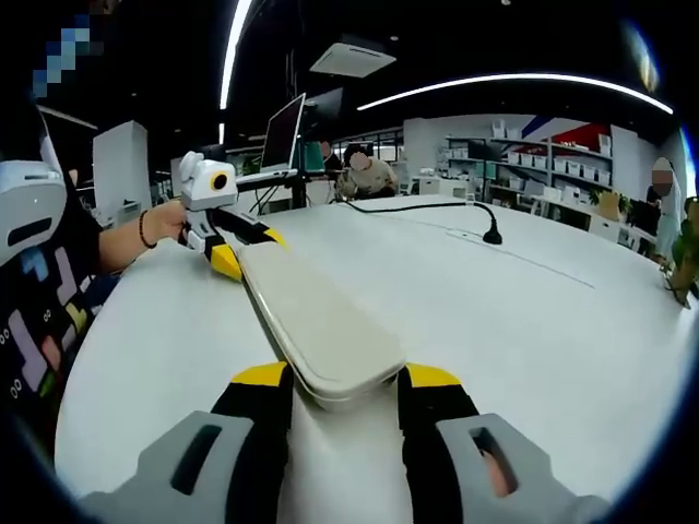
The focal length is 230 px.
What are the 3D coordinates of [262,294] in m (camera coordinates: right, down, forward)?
(-0.063, 0.024, 0.164)

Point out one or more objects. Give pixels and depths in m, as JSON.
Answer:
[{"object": "case", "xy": [317, 322], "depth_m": 0.131}]

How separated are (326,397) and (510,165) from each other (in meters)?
5.246

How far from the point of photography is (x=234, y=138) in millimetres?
4625

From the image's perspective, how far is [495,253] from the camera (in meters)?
0.301

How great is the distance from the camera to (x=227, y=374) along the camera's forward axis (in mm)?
123

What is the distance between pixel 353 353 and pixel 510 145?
211.36 inches

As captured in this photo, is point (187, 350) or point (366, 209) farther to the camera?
point (366, 209)

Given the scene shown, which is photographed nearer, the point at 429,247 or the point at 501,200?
the point at 429,247

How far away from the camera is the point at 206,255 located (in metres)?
0.241

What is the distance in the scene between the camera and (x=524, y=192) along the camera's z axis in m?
3.404

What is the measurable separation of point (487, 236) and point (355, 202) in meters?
0.507

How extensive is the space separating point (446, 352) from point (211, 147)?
439.8 cm

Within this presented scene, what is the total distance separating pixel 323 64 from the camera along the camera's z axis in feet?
7.701

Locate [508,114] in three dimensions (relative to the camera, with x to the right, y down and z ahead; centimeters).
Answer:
(344.9, -316.3, 320.3)

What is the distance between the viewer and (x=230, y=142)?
15.159ft

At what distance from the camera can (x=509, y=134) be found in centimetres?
335.4
